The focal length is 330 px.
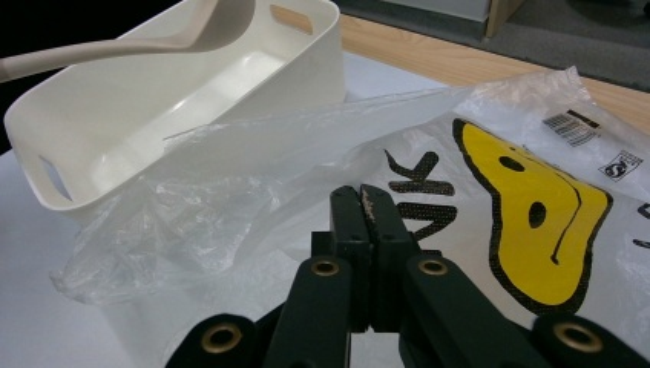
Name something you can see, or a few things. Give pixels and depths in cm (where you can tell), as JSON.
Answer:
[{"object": "tub", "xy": [177, 92], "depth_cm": 40.4}, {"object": "ladle", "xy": [137, 42], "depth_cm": 24.5}, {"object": "bag", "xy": [252, 184]}]

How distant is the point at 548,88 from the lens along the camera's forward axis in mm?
295

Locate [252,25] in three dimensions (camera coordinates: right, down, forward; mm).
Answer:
(-88, -194, 406)

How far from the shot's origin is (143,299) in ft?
0.869

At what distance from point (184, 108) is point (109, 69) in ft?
0.278

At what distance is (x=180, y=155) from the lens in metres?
0.228

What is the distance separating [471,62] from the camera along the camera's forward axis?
38.8cm

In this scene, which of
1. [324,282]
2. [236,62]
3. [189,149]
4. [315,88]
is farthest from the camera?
[236,62]

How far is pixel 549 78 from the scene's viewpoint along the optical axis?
299 mm

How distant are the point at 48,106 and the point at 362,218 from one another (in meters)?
0.371

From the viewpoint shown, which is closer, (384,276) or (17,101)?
(384,276)

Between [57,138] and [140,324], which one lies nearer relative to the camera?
[140,324]

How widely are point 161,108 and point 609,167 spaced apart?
445 mm

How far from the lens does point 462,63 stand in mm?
390

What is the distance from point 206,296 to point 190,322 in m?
0.020

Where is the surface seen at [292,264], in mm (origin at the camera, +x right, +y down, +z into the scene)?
(-25, 63, 258)

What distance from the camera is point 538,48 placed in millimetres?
1249

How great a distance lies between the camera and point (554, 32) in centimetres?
128.2
